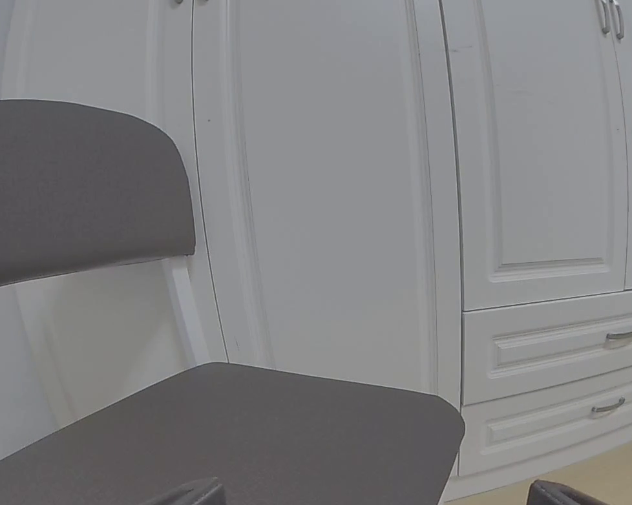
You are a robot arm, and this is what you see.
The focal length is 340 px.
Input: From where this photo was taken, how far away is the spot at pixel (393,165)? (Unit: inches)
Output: From where the picture was taken, the spot at pixel (393,165) is about 20.1 in away.
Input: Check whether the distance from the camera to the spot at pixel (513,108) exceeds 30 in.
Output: No.
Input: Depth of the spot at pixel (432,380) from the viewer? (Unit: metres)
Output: Measured from the camera, the spot at pixel (432,380) is 0.532 m away.
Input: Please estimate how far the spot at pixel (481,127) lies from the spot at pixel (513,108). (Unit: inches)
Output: From the spot at pixel (481,127) to the spot at pixel (513,108) it is 3.0 in.
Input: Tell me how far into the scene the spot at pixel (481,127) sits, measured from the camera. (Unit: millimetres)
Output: Along the camera's viewing axis, the spot at pixel (481,127) is 505 mm out.
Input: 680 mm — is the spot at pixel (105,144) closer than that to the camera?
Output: Yes.
